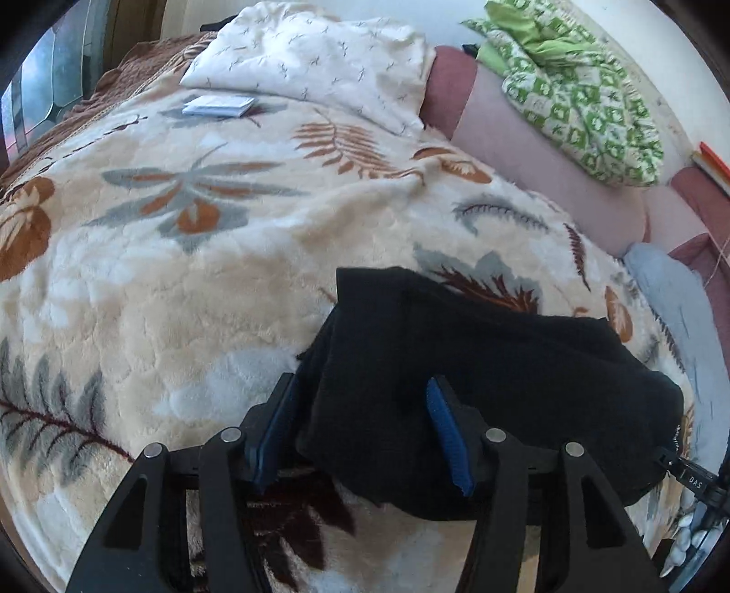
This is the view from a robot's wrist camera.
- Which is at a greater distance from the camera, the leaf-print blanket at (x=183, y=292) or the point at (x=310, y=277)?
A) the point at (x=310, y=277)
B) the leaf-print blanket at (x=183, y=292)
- A
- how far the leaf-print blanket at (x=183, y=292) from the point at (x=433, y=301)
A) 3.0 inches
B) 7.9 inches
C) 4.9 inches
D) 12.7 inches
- C
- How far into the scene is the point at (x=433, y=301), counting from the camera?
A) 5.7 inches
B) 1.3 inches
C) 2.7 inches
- A
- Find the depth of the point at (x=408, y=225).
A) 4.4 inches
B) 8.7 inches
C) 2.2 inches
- B
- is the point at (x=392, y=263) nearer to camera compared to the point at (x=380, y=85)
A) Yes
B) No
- A
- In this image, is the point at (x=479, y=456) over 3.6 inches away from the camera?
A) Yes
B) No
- B
